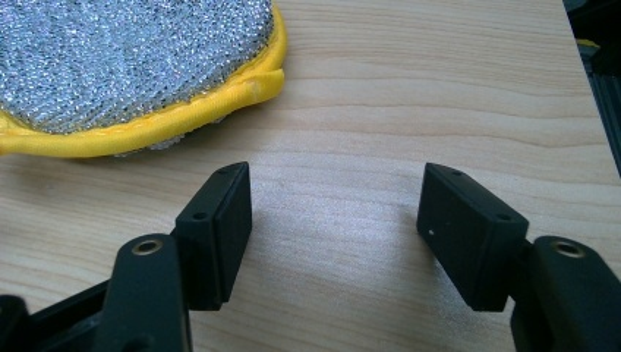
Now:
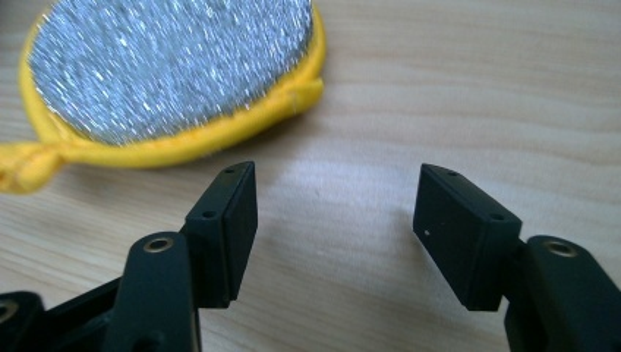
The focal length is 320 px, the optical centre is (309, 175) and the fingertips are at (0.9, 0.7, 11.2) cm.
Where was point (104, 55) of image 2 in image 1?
[52, 44]
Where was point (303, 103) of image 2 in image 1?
[264, 91]
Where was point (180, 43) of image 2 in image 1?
[135, 32]
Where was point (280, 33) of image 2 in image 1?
[239, 24]
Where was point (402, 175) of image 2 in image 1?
[367, 163]
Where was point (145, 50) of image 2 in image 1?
[97, 39]
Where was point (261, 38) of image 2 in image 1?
[220, 29]
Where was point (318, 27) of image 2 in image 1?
[279, 24]
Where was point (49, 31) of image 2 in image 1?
out of view
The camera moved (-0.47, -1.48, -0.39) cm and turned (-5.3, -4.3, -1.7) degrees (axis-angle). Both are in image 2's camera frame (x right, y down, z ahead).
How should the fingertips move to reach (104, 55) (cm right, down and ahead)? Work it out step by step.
Same point in image 1: (52, 44)
Lens distortion: small
Without the rotation = (52, 44) rotated by (5.3, 4.3, 1.7) degrees = (84, 9)
Shift in y = 9 - 55 = -46 px
Pixels from centre = 9 - 175 = -166 px
Depth = (focal length · move down - pixels from centre · move ahead) / shift = (320 · (-1.48) - (-166) · (-0.39)) / (-46) = (-473.6 - 64.74) / (-46) = -538.34 / (-46) = 11.7 cm
Right of the camera ≈ -7.6 cm
Down from the camera ≈ -4.5 cm
From the fingertips = (right, down, depth) - fingertips = (-7.6, -4.5, 11.7) - (0.9, 0.7, 11.2) = (-8.5, -5.2, 0.5) cm
Between the fingers? no
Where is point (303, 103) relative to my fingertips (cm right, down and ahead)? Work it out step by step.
Same point in image 1: (264, 91)
Lens distortion: small
Without the rotation = (264, 91) rotated by (5.3, 4.3, 1.7) degrees = (290, 58)
Shift in y = 58 - 103 = -45 px
Pixels from centre = 58 - 175 = -117 px
Depth = (focal length · move down - pixels from centre · move ahead) / shift = (320 · (-1.48) - (-117) · (-0.39)) / (-45) = (-473.6 - 45.63) / (-45) = -519.23 / (-45) = 11.5 cm
Right of the camera = (x - centre x) · depth / focal length = (303 - 309) · 11.5 / 320 = -0.2 cm
Down from the camera = (y - centre y) · depth / focal length = (103 - 175) · 11.5 / 320 = -2.6 cm
From the fingertips = (right, down, depth) - fingertips = (-0.2, -2.6, 11.5) - (0.9, 0.7, 11.2) = (-1.1, -3.3, 0.3) cm
Between the fingers? no
